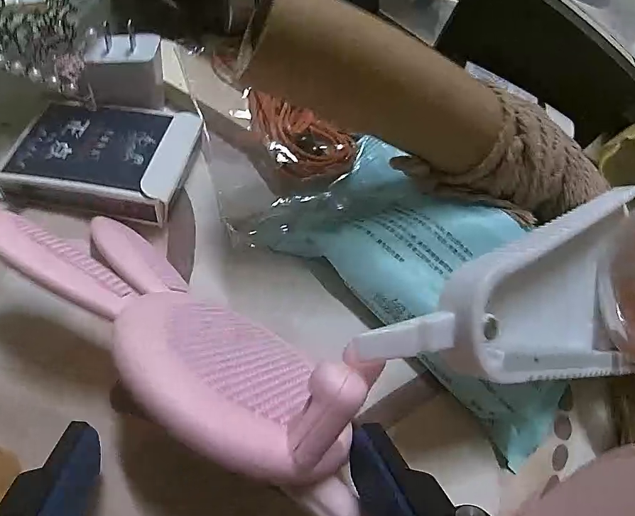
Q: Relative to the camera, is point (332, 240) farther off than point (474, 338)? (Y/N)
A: Y
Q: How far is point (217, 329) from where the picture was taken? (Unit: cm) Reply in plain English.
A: Maybe 11.5 centimetres.
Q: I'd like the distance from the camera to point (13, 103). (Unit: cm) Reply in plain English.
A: I'd estimate 18.4 centimetres.
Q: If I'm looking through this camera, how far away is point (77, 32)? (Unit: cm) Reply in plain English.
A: That's 16.2 centimetres.
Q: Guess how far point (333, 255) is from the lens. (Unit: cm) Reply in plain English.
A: Estimated at 17.0 centimetres.
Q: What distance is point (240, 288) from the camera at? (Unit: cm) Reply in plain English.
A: Maybe 16.6 centimetres.
